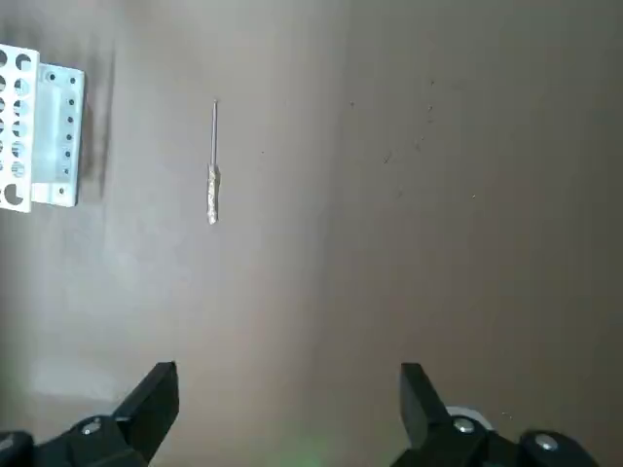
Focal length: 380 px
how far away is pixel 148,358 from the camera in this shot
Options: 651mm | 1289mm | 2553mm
651mm
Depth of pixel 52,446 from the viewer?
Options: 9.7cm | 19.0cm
9.7cm
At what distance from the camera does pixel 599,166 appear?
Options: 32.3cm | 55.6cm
55.6cm
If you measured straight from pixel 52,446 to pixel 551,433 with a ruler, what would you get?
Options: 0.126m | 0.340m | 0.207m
0.126m
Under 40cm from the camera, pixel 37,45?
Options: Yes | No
No
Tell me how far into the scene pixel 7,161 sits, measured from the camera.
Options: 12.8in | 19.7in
19.7in
